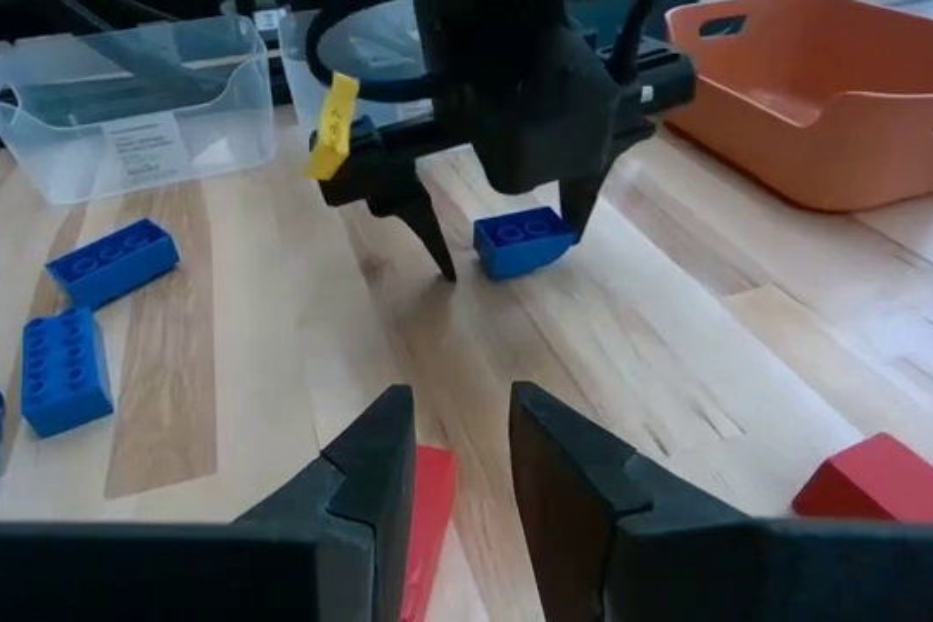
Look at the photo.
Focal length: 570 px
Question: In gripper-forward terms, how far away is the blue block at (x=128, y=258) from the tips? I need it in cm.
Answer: Still 21.4 cm.

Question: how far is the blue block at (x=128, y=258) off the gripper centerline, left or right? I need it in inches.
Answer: Roughly 6.6 in to the left for the blue block at (x=128, y=258).

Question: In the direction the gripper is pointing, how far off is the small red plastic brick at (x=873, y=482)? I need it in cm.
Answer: About 5.8 cm, forward only.

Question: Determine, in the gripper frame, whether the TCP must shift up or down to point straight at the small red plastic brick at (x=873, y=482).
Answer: In the gripper frame, pointing straight at the small red plastic brick at (x=873, y=482) requires the gripper to move down.

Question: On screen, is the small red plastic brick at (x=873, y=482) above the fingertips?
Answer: No.

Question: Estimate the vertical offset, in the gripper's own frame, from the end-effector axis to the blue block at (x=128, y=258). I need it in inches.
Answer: In the gripper's own frame, the vertical correction needed to align with the blue block at (x=128, y=258) is 1.0 in down.

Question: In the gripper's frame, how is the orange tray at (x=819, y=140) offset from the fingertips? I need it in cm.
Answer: In the end effector's own frame, reaching the orange tray at (x=819, y=140) takes a move of 23.1 cm to the right, 3.7 cm up and 24.5 cm forward.

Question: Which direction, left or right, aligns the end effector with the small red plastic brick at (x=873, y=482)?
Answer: Looks like right.

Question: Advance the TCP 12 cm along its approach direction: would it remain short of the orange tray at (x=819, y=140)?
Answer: Yes

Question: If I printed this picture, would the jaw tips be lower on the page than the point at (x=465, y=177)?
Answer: Yes.

